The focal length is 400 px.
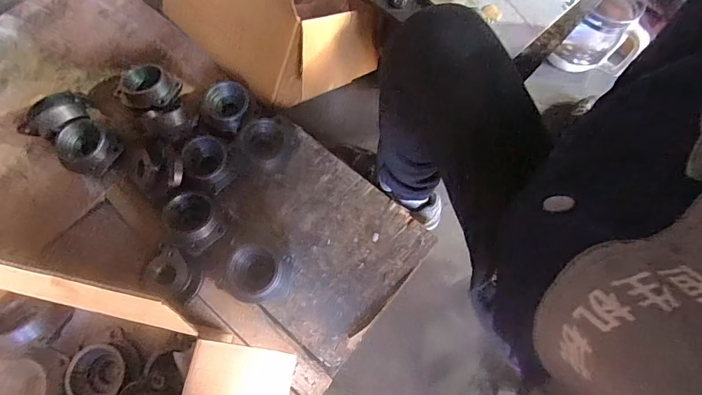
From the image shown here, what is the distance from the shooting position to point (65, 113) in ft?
2.337

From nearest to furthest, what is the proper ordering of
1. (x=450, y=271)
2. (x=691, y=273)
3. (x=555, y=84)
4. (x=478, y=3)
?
1. (x=691, y=273)
2. (x=478, y=3)
3. (x=450, y=271)
4. (x=555, y=84)

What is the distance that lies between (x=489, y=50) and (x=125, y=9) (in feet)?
2.703

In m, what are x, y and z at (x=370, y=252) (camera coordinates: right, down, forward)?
(0.033, 0.099, 0.730)

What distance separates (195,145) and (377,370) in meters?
0.549

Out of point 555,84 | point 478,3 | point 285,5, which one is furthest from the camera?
point 555,84

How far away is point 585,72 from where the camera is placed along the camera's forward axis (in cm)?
103.4

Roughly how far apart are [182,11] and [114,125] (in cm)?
30.2

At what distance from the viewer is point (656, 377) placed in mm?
134

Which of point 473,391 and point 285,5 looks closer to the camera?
point 285,5

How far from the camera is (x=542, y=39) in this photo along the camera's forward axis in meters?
0.711

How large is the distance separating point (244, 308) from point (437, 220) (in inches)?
15.97

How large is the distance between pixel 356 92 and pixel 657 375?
91.2 centimetres

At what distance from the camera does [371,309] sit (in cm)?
70.0

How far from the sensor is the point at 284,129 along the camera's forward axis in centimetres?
78.0

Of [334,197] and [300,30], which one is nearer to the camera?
[300,30]

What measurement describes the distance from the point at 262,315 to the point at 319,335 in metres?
0.102

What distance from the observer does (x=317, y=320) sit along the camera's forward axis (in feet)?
2.261

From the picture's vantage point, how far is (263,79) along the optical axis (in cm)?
77.3

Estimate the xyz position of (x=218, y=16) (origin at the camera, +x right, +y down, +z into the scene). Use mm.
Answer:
(-272, -370, 781)

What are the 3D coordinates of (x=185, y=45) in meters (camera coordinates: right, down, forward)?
(-0.374, -0.343, 0.858)

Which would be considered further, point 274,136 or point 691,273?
point 274,136

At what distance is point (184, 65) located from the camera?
2.807ft
